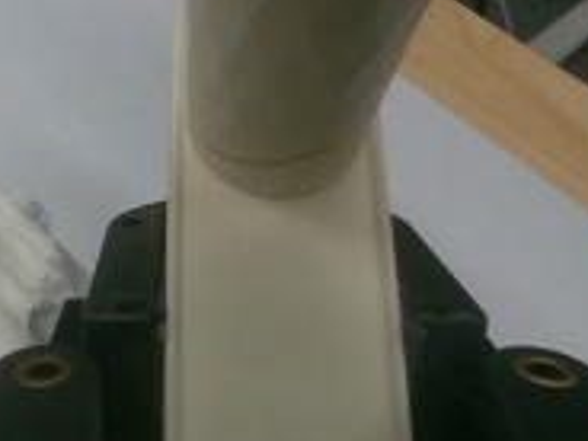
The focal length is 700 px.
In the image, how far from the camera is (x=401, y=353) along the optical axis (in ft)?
0.267

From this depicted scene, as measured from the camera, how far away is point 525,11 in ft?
5.109

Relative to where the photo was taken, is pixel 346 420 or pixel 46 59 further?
pixel 46 59

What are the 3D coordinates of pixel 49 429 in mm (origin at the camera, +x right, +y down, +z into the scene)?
(-23, 20, 62)

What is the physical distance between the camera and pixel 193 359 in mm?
78

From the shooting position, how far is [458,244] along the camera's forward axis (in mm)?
249

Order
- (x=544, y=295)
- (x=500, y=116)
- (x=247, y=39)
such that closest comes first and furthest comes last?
1. (x=247, y=39)
2. (x=544, y=295)
3. (x=500, y=116)

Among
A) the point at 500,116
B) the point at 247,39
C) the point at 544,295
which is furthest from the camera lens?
the point at 500,116

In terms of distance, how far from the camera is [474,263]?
0.246 metres

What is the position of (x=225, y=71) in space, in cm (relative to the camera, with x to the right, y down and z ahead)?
(-0.7, -1.5, 7.1)

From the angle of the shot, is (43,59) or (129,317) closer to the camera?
(129,317)

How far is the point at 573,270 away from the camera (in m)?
0.256

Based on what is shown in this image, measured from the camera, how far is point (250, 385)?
7.8cm

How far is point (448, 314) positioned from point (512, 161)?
20.9cm

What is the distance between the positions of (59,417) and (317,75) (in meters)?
0.041

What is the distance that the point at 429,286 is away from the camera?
0.089m

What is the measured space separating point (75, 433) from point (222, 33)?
40 mm

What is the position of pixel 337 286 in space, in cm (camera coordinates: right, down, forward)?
(0.5, 0.8, 8.4)

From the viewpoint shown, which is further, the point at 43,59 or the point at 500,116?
the point at 500,116

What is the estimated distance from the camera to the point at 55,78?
0.804 ft

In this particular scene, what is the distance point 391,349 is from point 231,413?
2.0 centimetres

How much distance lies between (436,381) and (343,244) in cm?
1.9
